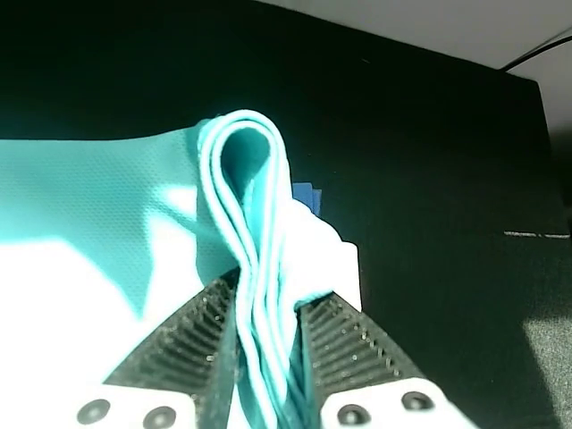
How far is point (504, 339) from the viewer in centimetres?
30.8

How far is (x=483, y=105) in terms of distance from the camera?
14.51 inches

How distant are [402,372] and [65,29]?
262 millimetres

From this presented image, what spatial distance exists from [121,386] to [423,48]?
0.364 metres

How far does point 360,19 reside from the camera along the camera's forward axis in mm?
324

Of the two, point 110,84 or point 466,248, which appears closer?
point 110,84

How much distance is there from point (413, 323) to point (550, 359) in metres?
0.131

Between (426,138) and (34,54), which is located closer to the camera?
(34,54)

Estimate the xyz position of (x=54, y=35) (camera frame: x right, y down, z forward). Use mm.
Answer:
(-134, -102, 240)

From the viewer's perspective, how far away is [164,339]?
0.097 metres

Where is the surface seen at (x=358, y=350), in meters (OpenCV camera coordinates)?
(0.018, 0.033, 0.095)

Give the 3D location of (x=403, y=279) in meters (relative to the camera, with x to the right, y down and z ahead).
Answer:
(0.087, 0.050, 0.289)

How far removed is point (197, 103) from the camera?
26.3cm

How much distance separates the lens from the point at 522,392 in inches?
11.82

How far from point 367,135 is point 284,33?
98 millimetres

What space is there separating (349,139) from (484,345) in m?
0.182

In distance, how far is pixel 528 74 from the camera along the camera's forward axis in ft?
1.303

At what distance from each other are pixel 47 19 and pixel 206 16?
9.9 cm

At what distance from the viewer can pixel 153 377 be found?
85 mm

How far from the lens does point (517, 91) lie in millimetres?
392
